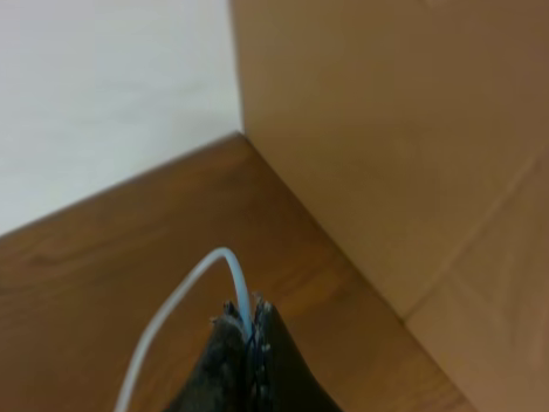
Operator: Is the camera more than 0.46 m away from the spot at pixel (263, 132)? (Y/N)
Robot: Y.
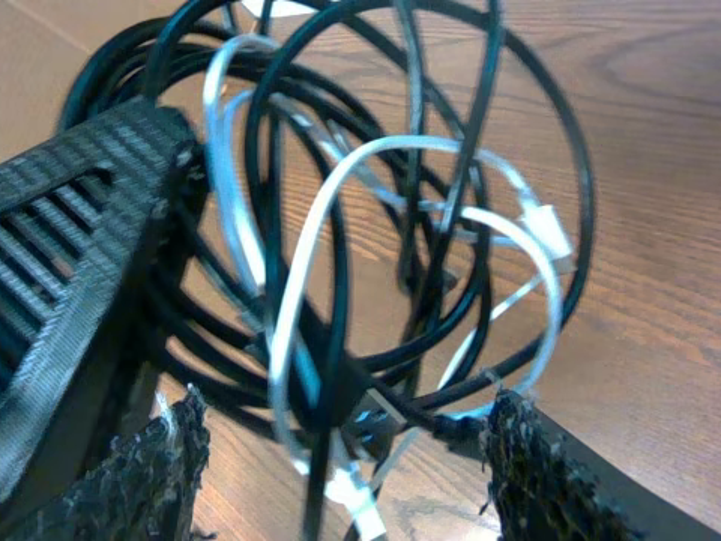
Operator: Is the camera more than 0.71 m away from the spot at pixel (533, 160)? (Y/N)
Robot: N.
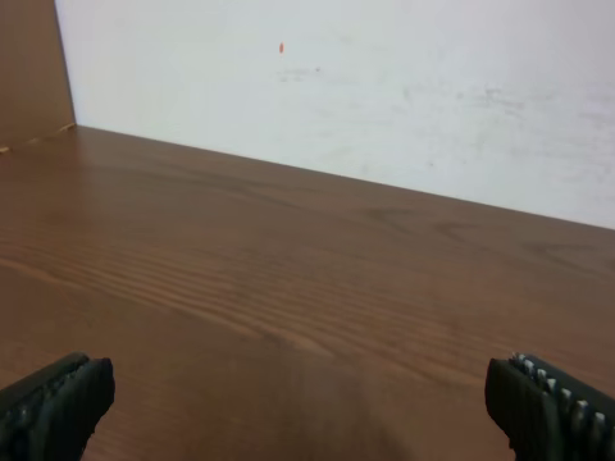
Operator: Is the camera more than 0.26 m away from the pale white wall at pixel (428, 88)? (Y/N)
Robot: Y.
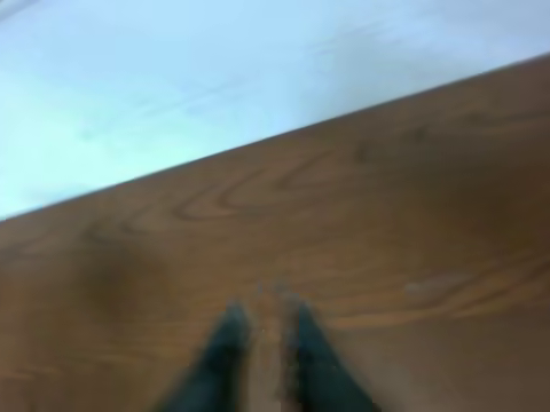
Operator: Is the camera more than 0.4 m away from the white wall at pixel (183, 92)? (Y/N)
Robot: Y.
